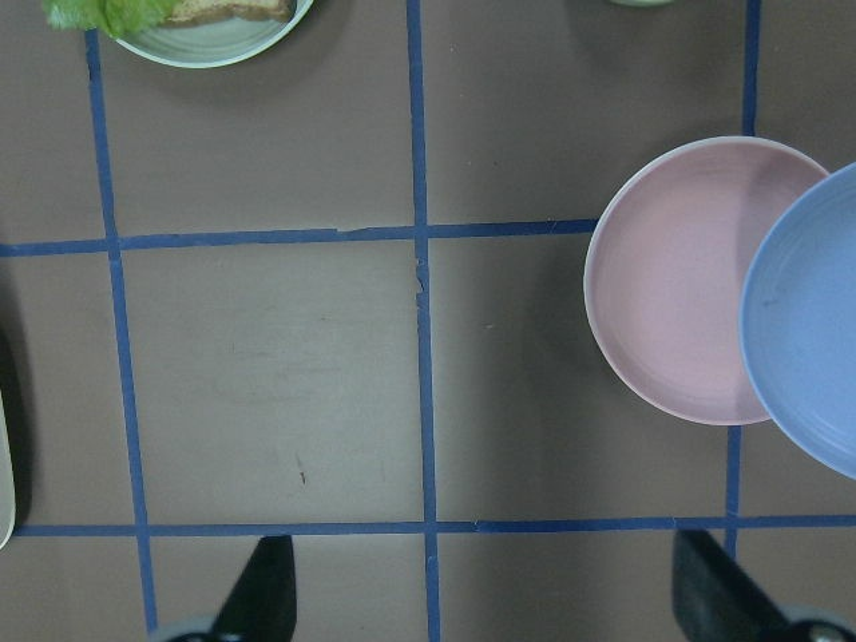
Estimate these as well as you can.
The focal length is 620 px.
Operator: how far do I still have to push forward to be even with the blue plate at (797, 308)
Robot: about 259 mm
Operator: Which way is the blue plate from the fingertips, left or right, and how far?
Robot: right by 229 mm
Operator: Please tell me how far I should go up or down in the gripper's frame to center on the blue plate.
Robot: up by 39 mm
